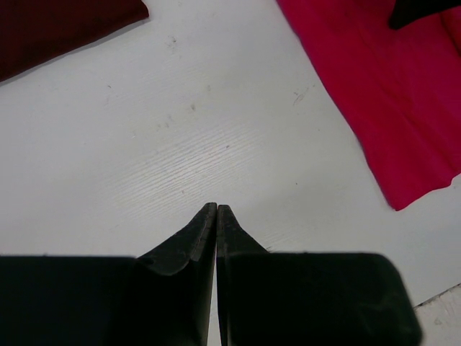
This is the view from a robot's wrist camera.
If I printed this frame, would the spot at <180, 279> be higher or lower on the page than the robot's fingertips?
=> lower
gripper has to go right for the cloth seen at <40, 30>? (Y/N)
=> N
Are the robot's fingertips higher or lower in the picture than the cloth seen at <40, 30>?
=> lower
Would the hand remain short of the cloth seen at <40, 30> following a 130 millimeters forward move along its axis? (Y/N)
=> Y
